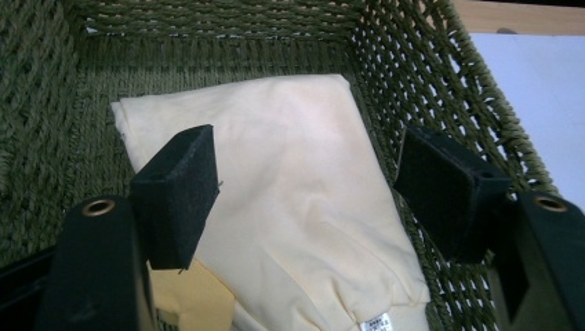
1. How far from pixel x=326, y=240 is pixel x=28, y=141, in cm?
About 18 cm.
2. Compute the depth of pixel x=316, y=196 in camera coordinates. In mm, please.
It's about 202 mm away.
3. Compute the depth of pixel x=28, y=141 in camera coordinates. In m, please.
The camera is 0.16 m from pixel x=28, y=141.
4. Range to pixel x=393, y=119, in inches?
That's 10 in.
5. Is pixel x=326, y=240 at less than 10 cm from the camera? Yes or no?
no
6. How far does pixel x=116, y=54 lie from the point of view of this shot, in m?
Looks like 0.26 m.
